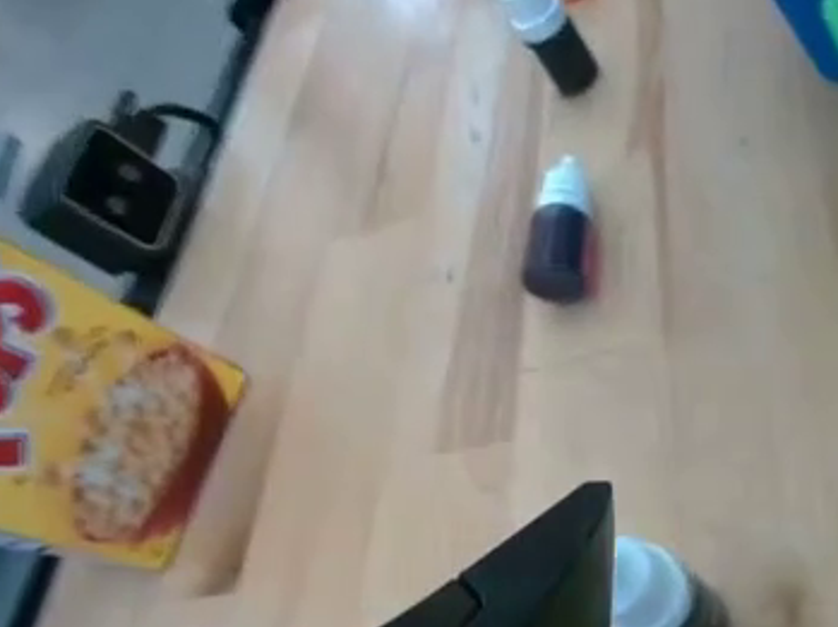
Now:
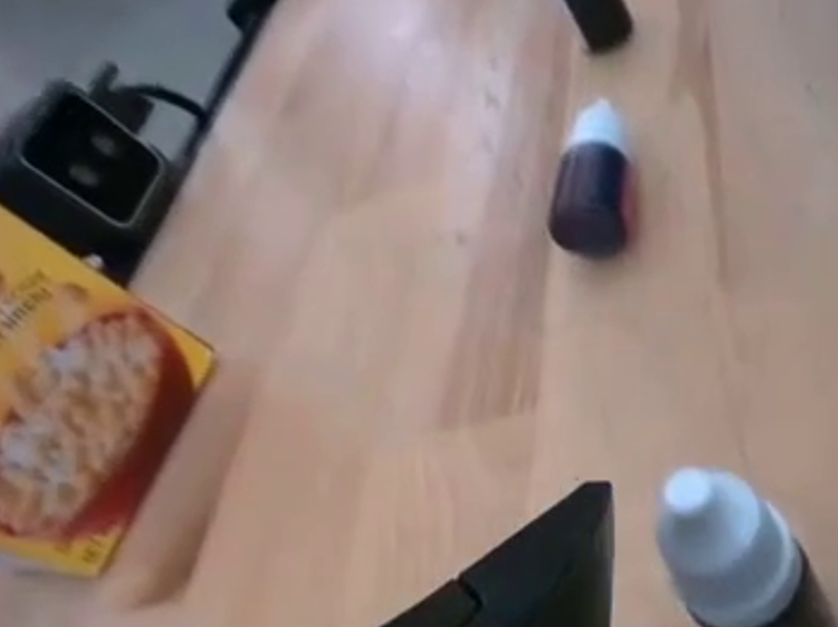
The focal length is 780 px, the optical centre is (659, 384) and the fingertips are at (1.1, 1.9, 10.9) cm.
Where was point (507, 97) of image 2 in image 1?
[489, 133]
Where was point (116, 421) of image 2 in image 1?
[167, 441]
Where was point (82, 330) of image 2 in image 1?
[135, 368]
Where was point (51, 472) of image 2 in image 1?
[122, 489]
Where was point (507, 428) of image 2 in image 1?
[491, 455]
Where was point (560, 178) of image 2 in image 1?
[531, 236]
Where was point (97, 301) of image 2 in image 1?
[145, 343]
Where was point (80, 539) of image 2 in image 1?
[147, 540]
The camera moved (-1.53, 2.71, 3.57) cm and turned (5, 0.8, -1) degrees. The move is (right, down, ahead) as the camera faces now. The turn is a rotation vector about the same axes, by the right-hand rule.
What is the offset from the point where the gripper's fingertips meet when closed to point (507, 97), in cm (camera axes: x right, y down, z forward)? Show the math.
In image 1: (489, 133)
Lens distortion: small
Without the rotation = (489, 133) rotated by (-5, -0.8, 1) degrees = (485, 203)
Shift in y = 203 - 97 = 106 px
Pixels from centre = 203 - 384 = -181 px
Depth = (focal length · move down - pixels from centre · move ahead) / shift = (780 · 2.71 - (-181) · 3.57) / 106 = (2113.8 - (-646.17)) / 106 = 2759.97 / 106 = 26.0 cm
Right of the camera = (x - centre x) · depth / focal length = (507 - 659) · 26.0 / 780 = -5.1 cm
Down from the camera = (y - centre y) · depth / focal length = (97 - 384) · 26.0 / 780 = -9.6 cm
Offset = (right, down, depth) - fingertips = (-5.1, -9.6, 26.0) - (1.1, 1.9, 10.9) = (-6.2, -11.5, 15.1) cm
Between the fingers? no
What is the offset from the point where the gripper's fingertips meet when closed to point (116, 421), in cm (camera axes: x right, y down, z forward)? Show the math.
In image 1: (167, 441)
Lens distortion: small
Without the rotation = (167, 441) rotated by (-5, -0.8, 1) degrees = (145, 502)
Shift in y = 502 - 421 = 81 px
Pixels from centre = 502 - 384 = 118 px
Depth = (focal length · move down - pixels from centre · move ahead) / shift = (780 · 2.71 - 118 · 3.57) / 81 = (2113.8 - 421.26) / 81 = 1692.54 / 81 = 20.9 cm
Right of the camera ≈ -14.8 cm
Down from the camera ≈ 1.0 cm
Offset = (right, down, depth) - fingertips = (-14.8, 1.0, 20.9) - (1.1, 1.9, 10.9) = (-15.9, -0.9, 10.0) cm
Between the fingers? no
